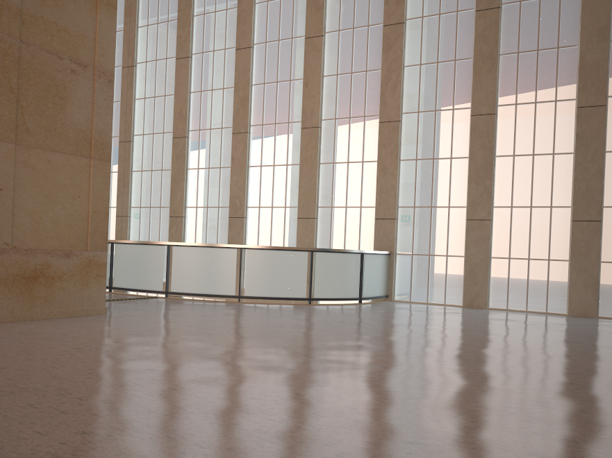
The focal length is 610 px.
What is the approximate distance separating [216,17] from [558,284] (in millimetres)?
17532

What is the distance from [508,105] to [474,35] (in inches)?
106

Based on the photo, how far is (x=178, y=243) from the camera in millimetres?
19042

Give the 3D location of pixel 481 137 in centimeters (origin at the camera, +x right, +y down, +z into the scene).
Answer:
(583, -305, 2066)

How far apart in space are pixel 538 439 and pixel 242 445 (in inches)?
107

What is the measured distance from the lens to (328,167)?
23.6 m

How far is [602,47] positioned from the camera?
62.5 ft

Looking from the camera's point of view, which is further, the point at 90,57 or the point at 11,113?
the point at 90,57

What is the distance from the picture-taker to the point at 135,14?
2884 cm

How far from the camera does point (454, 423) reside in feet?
19.7

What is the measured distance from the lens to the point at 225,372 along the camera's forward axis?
798cm

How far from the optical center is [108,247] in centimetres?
2048

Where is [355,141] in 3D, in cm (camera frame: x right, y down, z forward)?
(184, -324, 2311)

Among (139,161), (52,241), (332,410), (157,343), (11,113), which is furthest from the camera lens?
(139,161)

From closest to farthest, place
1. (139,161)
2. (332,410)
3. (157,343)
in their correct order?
(332,410)
(157,343)
(139,161)

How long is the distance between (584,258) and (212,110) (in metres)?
15.8

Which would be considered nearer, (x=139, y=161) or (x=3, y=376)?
(x=3, y=376)

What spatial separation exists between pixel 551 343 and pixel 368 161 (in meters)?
11.8

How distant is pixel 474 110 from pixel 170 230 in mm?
13817

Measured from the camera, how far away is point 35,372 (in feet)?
24.5

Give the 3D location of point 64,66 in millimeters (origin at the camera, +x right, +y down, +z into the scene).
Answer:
(-5128, -3460, 13148)

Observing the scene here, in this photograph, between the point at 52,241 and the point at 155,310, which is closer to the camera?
the point at 52,241

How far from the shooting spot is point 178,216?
27.0m
